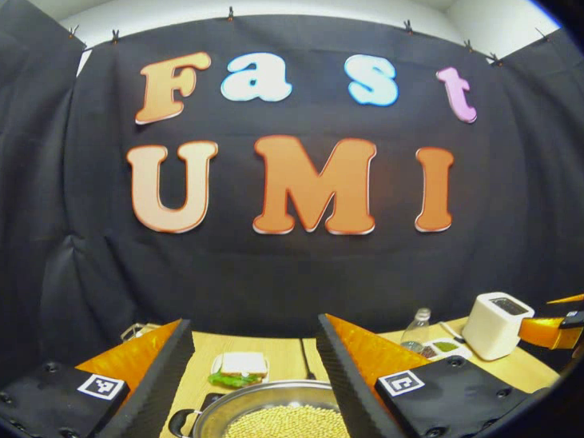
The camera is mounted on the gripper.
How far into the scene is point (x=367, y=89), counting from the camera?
The camera is separated from point (x=367, y=89) by 639 mm.
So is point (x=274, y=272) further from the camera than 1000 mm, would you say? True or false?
false
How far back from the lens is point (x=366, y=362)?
In camera coordinates, point (x=366, y=362) has a depth of 86 mm.
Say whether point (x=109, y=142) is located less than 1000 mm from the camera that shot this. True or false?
true
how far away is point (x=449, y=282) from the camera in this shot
The camera is separated from point (x=449, y=282) by 649 mm.
